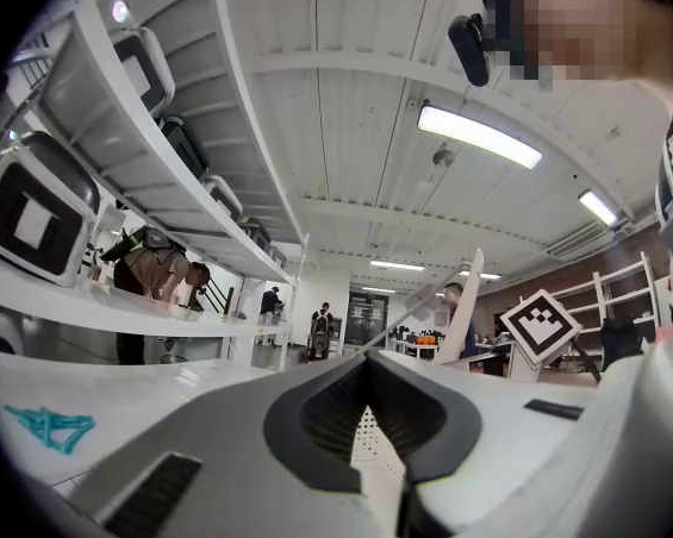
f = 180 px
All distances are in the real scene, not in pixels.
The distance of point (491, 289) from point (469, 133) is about 4.0 meters.
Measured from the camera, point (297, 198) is 2.7 meters away.
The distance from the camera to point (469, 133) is 0.9 meters.
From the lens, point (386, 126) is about 1.4 meters away.
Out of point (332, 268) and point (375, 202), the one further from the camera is point (332, 268).
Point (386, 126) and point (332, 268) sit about 3.6 meters from each other.
